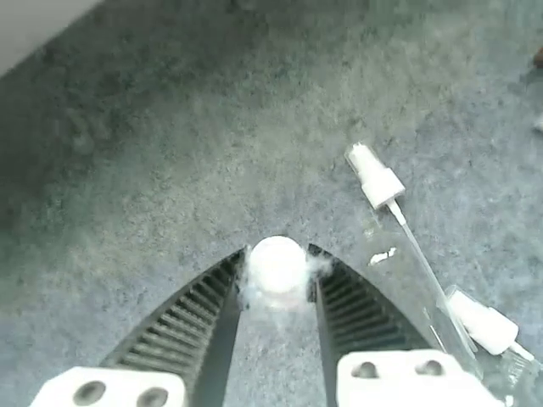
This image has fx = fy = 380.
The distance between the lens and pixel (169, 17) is 290 mm.
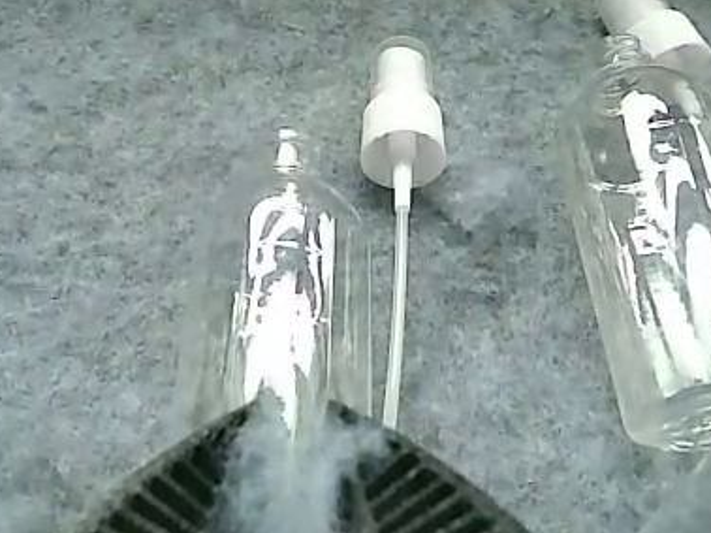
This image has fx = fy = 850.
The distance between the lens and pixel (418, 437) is 199 mm.
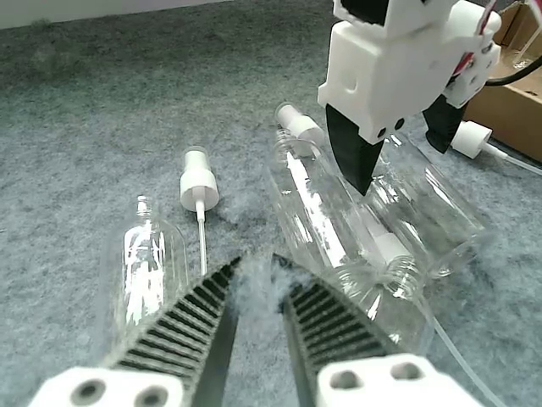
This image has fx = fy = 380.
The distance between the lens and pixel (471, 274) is 219 mm.
